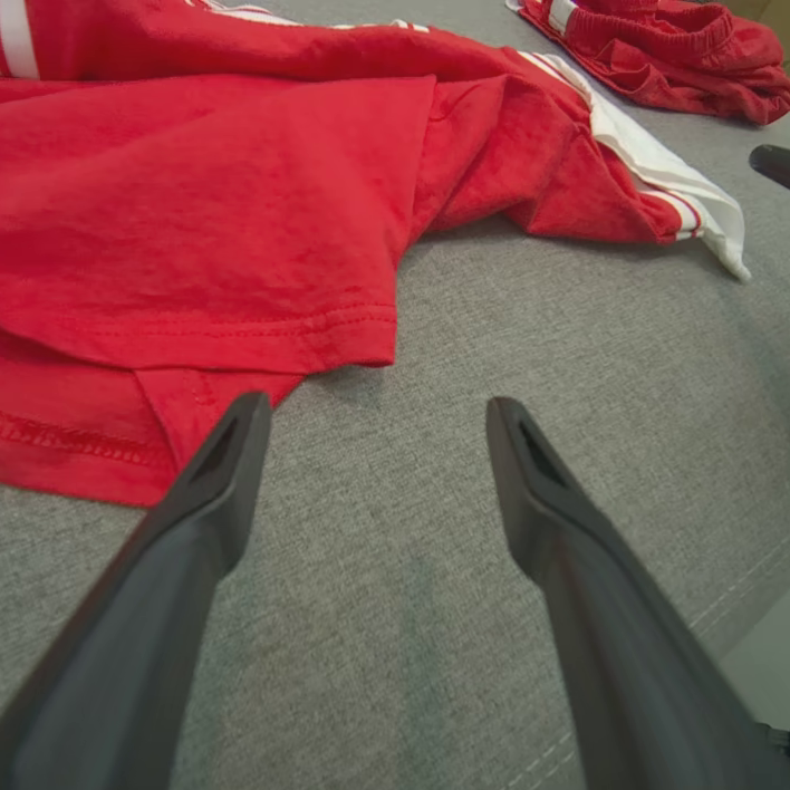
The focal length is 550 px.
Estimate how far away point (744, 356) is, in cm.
21.8
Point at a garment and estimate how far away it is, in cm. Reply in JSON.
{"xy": [691, 59], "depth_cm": 31.1}
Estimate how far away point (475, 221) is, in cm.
21.1
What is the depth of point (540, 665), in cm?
13.8
